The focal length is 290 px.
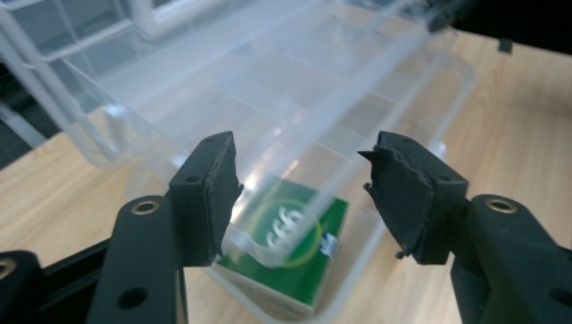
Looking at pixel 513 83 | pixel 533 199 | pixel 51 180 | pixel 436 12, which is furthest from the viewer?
pixel 513 83

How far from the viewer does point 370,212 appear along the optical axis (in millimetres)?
320

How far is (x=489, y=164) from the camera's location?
0.357 meters

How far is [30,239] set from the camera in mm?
314

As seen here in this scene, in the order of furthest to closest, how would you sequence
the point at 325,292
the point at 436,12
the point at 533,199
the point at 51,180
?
the point at 51,180
the point at 533,199
the point at 325,292
the point at 436,12

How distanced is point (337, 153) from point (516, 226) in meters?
0.310

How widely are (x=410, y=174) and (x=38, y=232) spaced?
39.2cm

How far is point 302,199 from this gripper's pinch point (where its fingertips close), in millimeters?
139

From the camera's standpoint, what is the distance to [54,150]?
0.398m

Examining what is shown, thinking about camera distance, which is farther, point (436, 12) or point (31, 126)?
point (31, 126)

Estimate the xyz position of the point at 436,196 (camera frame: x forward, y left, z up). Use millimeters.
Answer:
(78, -40, -9)

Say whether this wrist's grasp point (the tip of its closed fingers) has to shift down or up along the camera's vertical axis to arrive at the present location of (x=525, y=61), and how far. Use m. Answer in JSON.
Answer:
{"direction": "up", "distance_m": 0.166}

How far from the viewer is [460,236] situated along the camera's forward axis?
76 mm

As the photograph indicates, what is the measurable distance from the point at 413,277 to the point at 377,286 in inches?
1.45

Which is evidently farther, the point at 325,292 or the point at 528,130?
the point at 528,130

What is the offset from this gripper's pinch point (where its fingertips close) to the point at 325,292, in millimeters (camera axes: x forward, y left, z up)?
(162, -32, -124)

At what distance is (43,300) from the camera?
0.061 m

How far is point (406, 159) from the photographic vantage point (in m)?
0.092

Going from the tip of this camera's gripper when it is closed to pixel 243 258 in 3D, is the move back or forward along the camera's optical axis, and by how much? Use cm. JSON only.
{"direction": "forward", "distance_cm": 10.6}

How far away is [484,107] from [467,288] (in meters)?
0.443

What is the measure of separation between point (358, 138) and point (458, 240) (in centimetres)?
31.7

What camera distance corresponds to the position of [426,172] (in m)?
0.082

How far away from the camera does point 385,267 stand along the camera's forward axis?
0.281 meters

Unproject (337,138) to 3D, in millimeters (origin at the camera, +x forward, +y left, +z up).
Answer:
(388, -68, 32)

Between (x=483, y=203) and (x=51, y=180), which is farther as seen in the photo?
(x=51, y=180)

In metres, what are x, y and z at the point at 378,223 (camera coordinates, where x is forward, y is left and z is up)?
(0.311, -0.098, -0.065)

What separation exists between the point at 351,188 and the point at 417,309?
13.7 centimetres
